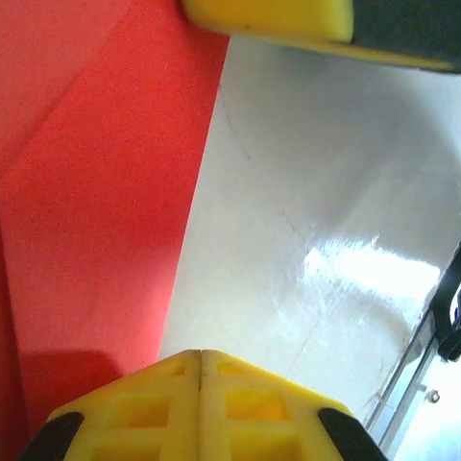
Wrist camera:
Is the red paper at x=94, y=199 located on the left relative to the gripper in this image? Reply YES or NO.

YES

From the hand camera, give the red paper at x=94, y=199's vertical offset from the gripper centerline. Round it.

Up 4 centimeters

